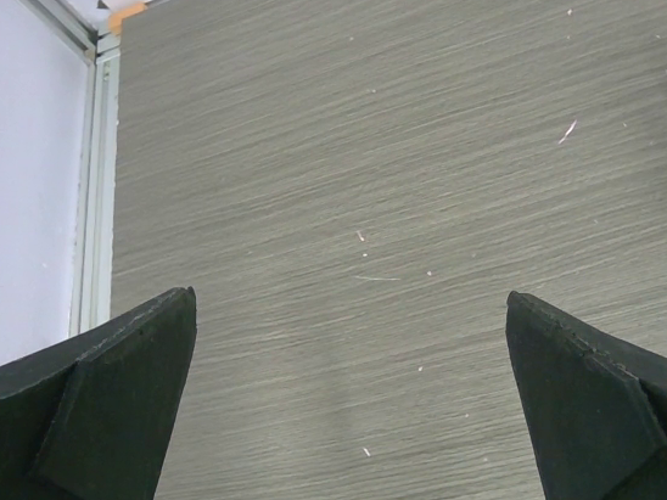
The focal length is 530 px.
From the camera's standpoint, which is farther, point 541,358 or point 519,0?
point 519,0

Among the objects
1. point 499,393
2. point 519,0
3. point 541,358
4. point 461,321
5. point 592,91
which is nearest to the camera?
point 541,358

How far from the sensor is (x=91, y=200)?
1.920 feet

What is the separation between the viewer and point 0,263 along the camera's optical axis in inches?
19.99

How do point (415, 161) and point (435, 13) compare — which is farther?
point (435, 13)

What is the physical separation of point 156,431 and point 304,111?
1.359 feet

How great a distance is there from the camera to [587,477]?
97mm

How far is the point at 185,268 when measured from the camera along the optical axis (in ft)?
1.575

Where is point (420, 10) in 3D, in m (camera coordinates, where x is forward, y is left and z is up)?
(0.496, -0.084, 0.231)

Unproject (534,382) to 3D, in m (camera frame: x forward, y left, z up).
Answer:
(0.124, -0.048, -0.032)

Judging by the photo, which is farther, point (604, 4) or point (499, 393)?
point (604, 4)

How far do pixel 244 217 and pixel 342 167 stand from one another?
0.100m

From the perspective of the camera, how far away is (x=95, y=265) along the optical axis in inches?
21.01

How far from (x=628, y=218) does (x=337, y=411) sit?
0.255 meters

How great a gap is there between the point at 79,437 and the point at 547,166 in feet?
1.274

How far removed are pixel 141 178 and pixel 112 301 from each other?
0.127 m

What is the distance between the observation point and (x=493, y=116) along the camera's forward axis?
17.00 inches

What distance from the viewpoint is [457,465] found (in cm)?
35.1

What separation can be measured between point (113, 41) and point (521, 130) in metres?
0.502

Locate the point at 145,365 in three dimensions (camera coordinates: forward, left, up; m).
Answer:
(0.117, 0.041, -0.025)

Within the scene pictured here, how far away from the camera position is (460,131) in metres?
0.437

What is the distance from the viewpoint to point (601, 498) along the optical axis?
0.091 metres

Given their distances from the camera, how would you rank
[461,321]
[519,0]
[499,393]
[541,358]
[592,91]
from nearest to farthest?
1. [541,358]
2. [499,393]
3. [461,321]
4. [592,91]
5. [519,0]
